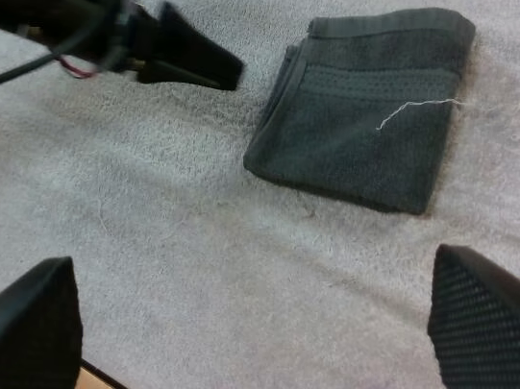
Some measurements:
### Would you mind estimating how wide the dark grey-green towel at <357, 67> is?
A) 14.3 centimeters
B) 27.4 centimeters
A

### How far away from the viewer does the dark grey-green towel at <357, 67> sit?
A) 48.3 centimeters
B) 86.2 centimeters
A

